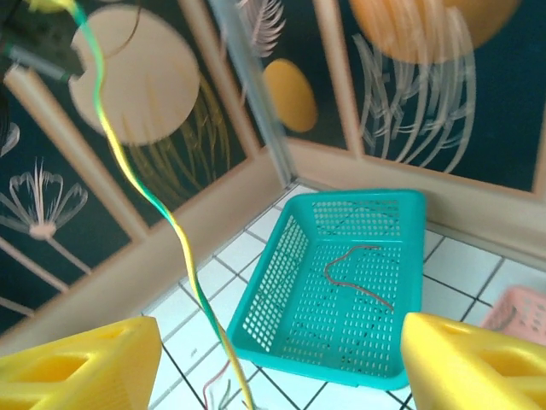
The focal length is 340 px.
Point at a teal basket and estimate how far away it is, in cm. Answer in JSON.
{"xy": [299, 324], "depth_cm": 58.6}
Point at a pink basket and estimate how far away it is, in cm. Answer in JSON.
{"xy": [518, 313], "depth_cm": 44.2}
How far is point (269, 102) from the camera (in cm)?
84.3
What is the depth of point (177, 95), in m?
0.726
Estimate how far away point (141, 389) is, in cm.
8.3
